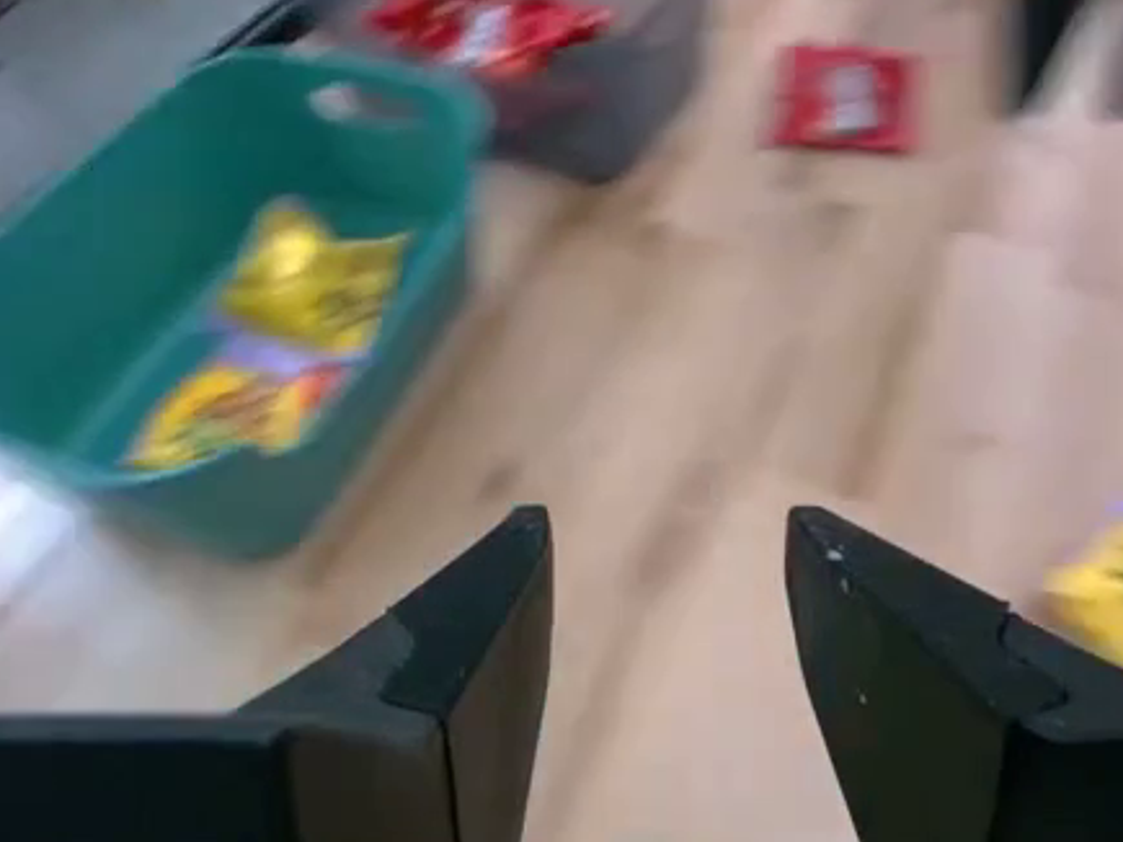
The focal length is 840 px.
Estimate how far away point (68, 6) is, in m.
2.39
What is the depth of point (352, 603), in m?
0.29
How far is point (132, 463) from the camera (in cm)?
30.5
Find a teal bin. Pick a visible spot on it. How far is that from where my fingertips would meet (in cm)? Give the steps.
Where the fingertips would meet: at (673, 541), depth ≈ 11.0 cm
Teal bin: at (40, 349), depth ≈ 32.2 cm
Ahead = object depth - fingertip depth = 32.2 - 11.0 = 21.2 cm
Right of the fingertips ≈ -22.6 cm
Down from the fingertips ≈ -3.7 cm
Straight-line distance = sqrt(ahead^2 + right^2 + down^2) = sqrt(21.2^2 + (-22.6)^2 + (-3.7)^2) = 31.2 cm
